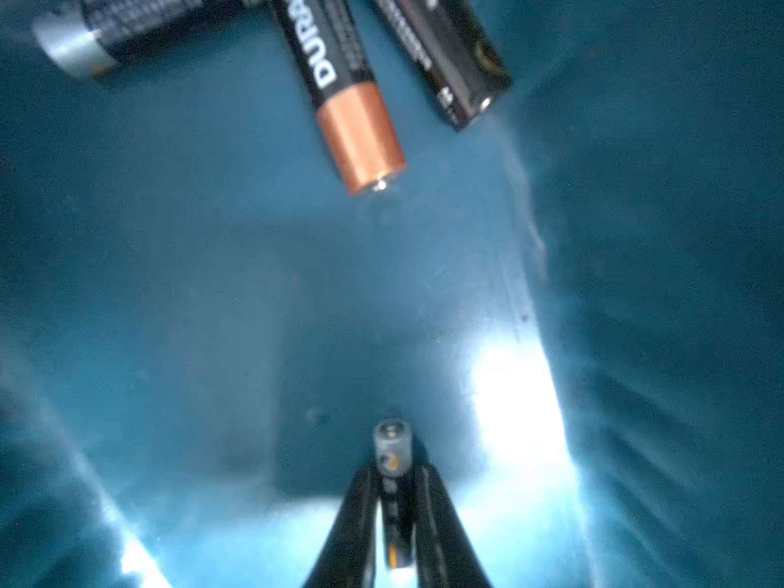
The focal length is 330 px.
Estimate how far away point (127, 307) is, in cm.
8.0
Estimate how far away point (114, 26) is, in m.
0.063
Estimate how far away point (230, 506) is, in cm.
9.2
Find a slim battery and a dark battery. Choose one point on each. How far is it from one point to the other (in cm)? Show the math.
Slim battery: at (317, 23), depth ≈ 6.3 cm
Dark battery: at (438, 29), depth ≈ 6.4 cm
Offset across the image ≈ 2.3 cm
Depth offset = 6.4 - 6.3 = 0.1 cm
Distance = √(offset across the image² + depth offset²) = √(2.3² + 0.1²) = 2.3 cm
